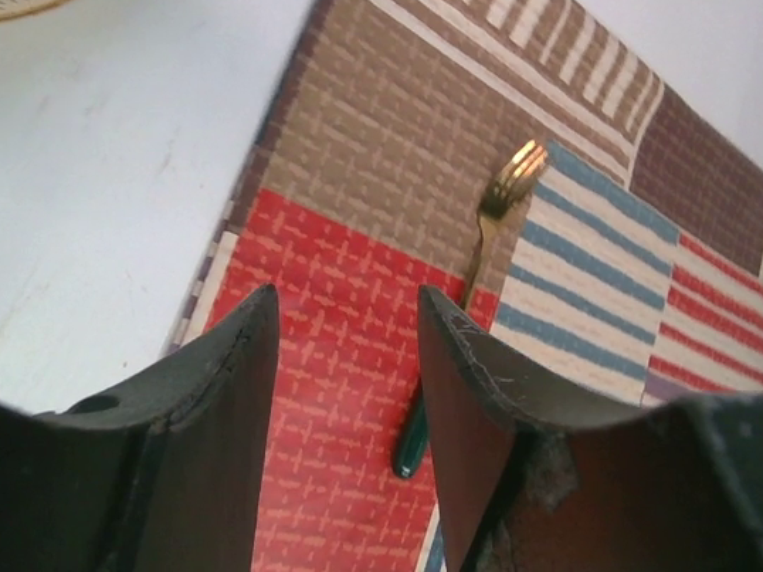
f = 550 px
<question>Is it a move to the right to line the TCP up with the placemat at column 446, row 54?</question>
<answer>Yes</answer>
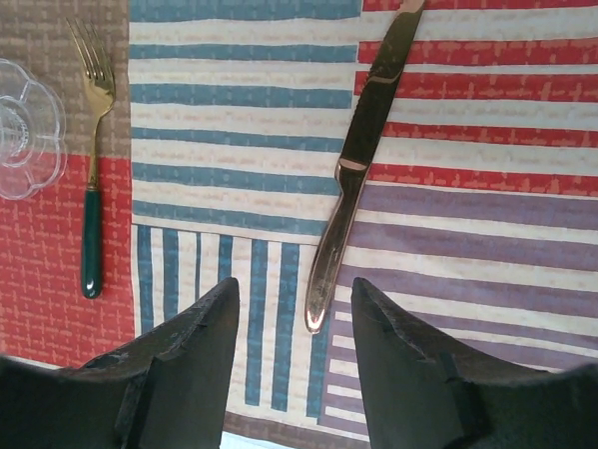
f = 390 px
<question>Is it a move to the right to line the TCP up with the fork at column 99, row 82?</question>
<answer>No</answer>
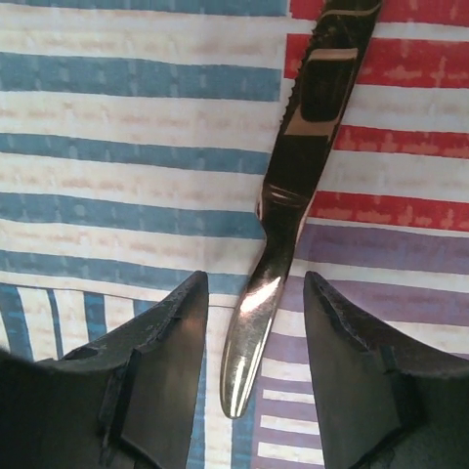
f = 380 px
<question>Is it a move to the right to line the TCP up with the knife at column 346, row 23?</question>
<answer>Yes</answer>
